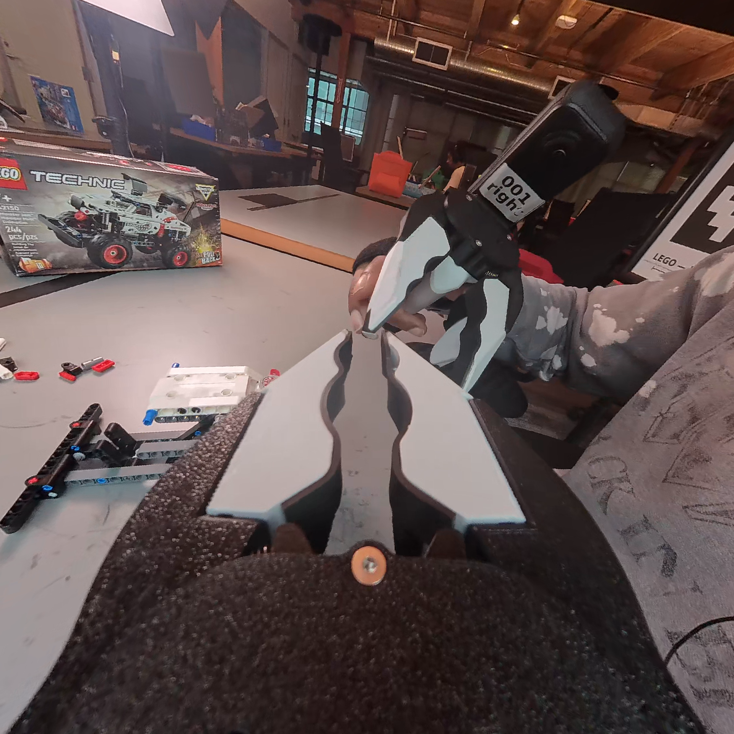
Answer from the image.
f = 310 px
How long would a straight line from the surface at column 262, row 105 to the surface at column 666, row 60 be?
5.61 m

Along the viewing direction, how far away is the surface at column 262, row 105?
2.94 m

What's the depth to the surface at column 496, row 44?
4.95 m

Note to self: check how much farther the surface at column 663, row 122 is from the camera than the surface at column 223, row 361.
4.40 m

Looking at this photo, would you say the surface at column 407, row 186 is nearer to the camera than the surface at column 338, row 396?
no

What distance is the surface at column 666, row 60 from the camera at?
4.28 m

